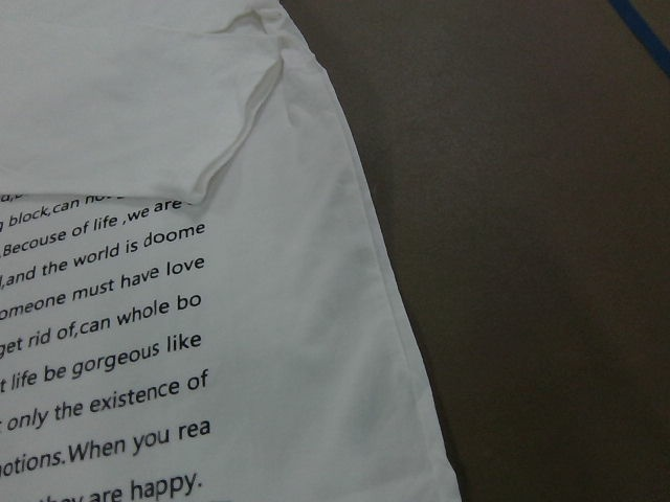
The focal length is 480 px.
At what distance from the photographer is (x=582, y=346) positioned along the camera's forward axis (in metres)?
0.21

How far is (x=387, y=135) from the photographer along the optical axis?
0.29 meters

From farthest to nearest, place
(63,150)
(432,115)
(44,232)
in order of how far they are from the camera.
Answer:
1. (63,150)
2. (44,232)
3. (432,115)

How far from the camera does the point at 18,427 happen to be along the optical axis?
256 mm

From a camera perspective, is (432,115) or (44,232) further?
(44,232)

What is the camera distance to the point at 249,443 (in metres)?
0.23

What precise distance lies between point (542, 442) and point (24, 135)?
15.18 inches

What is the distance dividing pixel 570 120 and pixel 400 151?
0.09m

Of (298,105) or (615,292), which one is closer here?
(615,292)

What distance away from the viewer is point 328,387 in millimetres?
228

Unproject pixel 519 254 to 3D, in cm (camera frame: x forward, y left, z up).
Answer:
(23.7, -9.0, -0.3)

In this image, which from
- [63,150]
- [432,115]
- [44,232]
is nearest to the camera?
[432,115]

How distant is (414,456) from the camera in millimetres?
207

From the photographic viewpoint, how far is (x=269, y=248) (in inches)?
10.54

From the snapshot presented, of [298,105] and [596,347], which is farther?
[298,105]

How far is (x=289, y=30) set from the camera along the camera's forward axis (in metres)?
0.32

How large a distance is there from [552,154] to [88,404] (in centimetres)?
27.7

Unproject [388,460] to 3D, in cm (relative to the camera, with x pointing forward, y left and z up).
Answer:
(20.8, -2.3, -9.1)

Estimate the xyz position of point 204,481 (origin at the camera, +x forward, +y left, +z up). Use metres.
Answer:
(0.223, 0.061, -0.107)

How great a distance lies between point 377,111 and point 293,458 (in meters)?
0.20

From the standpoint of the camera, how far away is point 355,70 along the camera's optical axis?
315 mm

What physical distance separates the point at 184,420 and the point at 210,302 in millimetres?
61

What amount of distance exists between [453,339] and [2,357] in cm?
25.3
